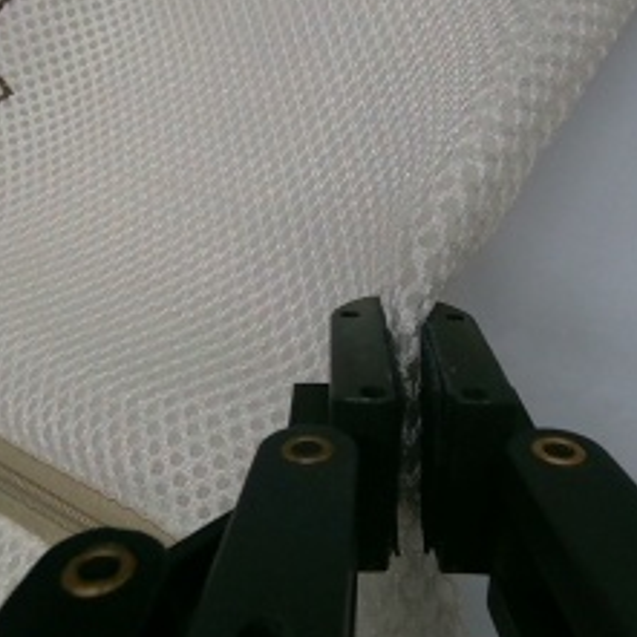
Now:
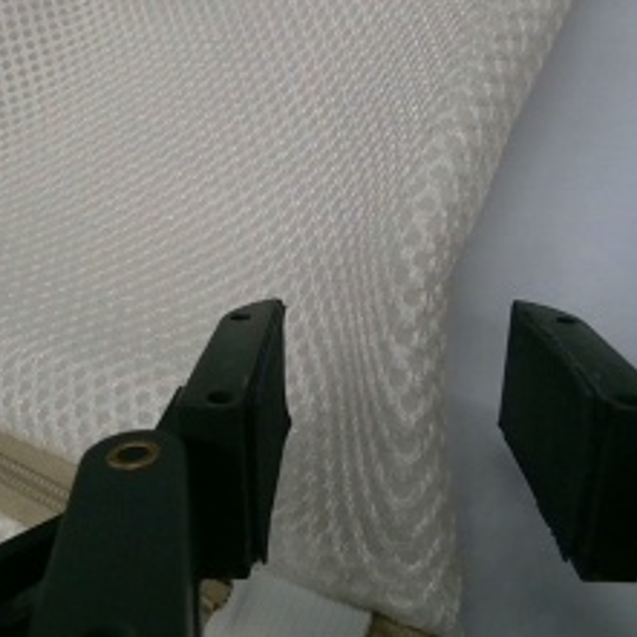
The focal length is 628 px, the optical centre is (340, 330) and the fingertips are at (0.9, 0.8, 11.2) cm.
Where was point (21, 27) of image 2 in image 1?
[54, 23]
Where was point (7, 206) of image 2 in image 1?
[46, 220]
